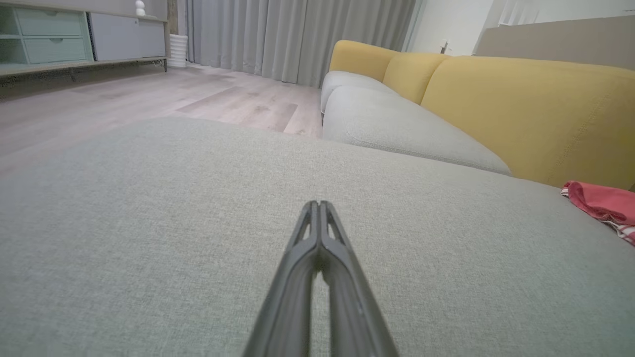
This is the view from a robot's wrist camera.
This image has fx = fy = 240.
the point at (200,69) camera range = 118 in.
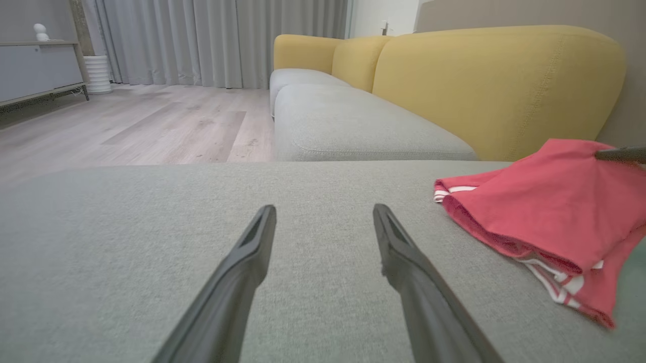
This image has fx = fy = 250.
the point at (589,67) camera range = 22 in.
